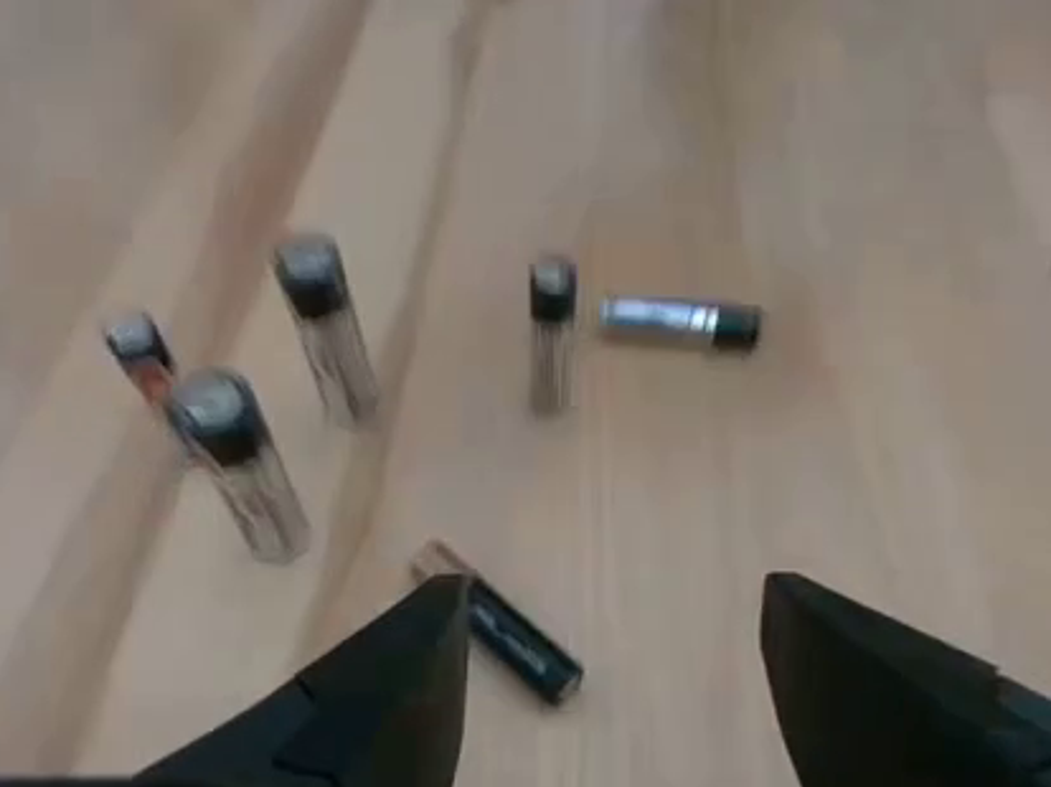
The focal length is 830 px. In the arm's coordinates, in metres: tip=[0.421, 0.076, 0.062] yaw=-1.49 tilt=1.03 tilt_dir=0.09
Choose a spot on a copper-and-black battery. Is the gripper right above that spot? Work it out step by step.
Copper-and-black battery: pixel (506, 633)
Spot straight below the gripper: (601, 766)
Gap right in the picture ~ -0.019 m
Gap up in the picture ~ 0.025 m
Picture right, in the arm's axes = (cos(yaw), sin(yaw)) = (cos(-1.49), sin(-1.49)) = (0.081, -0.997)
Picture up, in the arm's axes = (-sin(yaw), cos(yaw)) = (0.997, 0.081)
Move = gap right * picture right + gap up * picture up = -0.019 * (0.081, -0.997) + 0.025 * (0.997, 0.081) = (0.023, 0.021) m
Target = tip + move = (0.421, 0.076) + (0.023, 0.021) = (0.444, 0.097) m
Length of the move = sqrt(0.023**2 + 0.021**2) = 0.031 m
Lined up (within 0.02 m)? 0.031 >= 0.02, so no
